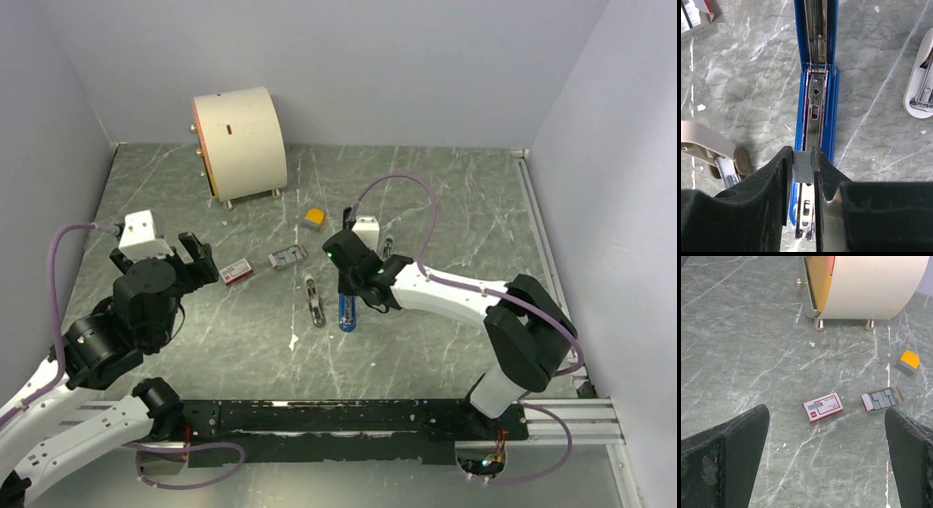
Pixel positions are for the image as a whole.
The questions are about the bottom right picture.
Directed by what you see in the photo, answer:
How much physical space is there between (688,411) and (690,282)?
300 millimetres

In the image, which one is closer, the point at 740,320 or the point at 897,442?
the point at 897,442

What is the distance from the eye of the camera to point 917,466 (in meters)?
0.086

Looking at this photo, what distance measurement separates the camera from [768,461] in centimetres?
38.7

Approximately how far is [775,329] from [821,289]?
0.154 m

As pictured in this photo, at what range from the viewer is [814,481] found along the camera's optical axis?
0.379 metres

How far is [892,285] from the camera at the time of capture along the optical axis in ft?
1.226

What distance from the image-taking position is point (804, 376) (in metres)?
0.464

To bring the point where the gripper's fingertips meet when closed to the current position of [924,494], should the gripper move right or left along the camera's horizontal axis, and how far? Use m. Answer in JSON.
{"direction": "right", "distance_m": 0.031}

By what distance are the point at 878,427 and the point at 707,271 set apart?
1.697ft

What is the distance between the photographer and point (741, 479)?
11.0 centimetres

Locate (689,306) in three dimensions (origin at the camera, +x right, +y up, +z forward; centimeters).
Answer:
(-24.3, 15.7, 50.3)

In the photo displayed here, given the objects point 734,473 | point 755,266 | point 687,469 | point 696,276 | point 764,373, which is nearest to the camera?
point 687,469

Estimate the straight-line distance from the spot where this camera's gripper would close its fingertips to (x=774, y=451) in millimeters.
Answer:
274

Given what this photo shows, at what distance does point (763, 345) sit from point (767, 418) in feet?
1.161

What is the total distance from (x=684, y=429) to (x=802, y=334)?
28.7 centimetres

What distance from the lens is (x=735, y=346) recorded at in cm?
47.5

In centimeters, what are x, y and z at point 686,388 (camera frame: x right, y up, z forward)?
(-20.9, -1.2, 42.6)

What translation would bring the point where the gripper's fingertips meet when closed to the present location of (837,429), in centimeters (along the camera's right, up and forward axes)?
(4.6, -7.1, 27.4)

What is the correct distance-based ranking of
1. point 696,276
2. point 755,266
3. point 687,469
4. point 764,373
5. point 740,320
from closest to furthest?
point 687,469 → point 764,373 → point 740,320 → point 696,276 → point 755,266

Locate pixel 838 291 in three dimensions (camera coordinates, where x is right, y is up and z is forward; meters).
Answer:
(0.054, 0.150, 0.375)

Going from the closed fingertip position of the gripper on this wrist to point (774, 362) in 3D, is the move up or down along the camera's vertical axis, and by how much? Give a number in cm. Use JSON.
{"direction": "up", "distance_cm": 5.8}

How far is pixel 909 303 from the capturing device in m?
0.600

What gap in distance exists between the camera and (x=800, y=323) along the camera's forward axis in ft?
1.711

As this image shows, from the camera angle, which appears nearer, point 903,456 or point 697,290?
point 903,456

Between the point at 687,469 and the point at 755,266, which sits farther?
the point at 755,266

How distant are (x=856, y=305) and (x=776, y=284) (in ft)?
0.798
